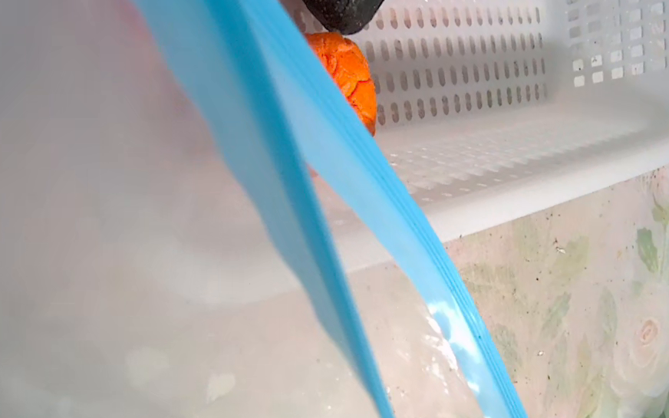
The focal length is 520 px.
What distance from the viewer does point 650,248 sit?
0.445 meters

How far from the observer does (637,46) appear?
31.5cm

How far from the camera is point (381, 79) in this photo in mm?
313

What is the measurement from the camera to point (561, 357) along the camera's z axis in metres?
0.390

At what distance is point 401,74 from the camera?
0.321m

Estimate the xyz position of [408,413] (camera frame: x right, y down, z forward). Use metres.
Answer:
(0.049, 0.126, 0.322)

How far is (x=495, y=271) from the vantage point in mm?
356

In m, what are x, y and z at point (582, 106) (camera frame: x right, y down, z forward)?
(0.180, -0.068, 0.353)

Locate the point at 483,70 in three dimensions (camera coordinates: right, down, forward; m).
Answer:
(0.102, -0.086, 0.346)

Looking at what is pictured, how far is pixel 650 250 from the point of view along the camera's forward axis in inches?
17.51

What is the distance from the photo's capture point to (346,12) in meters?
0.246

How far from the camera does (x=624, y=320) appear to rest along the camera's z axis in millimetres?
427
